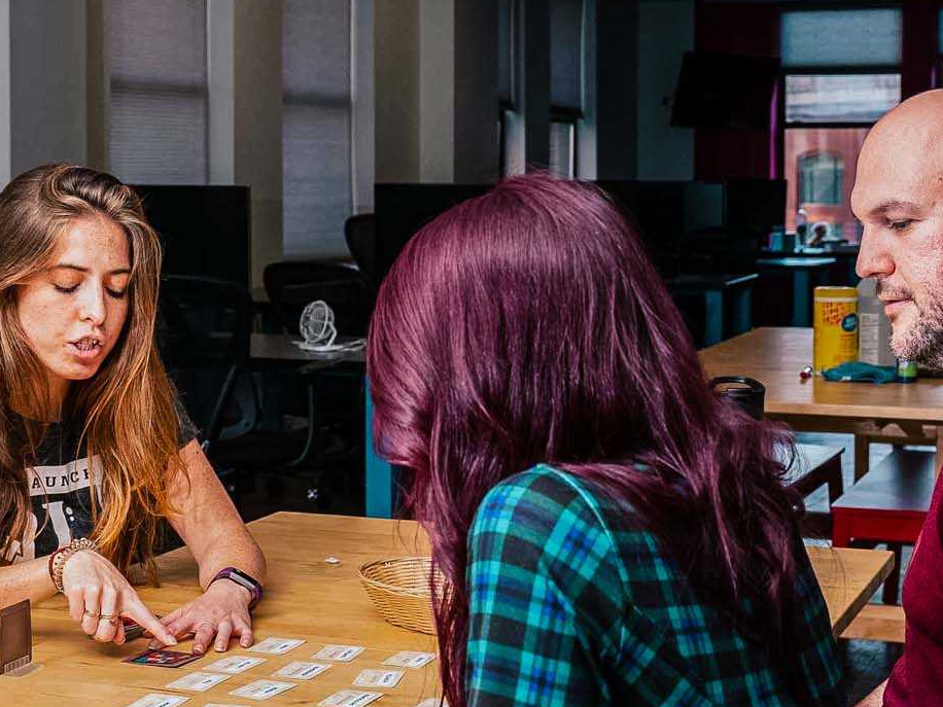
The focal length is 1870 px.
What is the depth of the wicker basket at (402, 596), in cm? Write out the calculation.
Edge pixels: (412, 556), (412, 632)
Actual size ≈ 9.5 cm
Size in the image = 632 - 556 = 76 px
Depth = focal length · actual size / size in the image = 1870 · 9.5 / 76 = 233.8 cm
